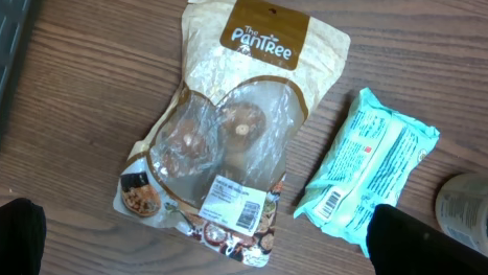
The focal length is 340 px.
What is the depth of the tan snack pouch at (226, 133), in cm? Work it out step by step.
Physical span ≈ 21.9 cm
Endpoints: (187, 235), (277, 5)
Span in the image = sqrt((277 - 187)^2 + (235 - 5)^2) = 247 px
Distance from the camera = focal length * physical span / span in the image = 340 * 21.9 / 247 = 30.1 cm
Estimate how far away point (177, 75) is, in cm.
32.0
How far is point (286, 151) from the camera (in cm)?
29.0
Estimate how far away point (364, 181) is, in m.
0.288
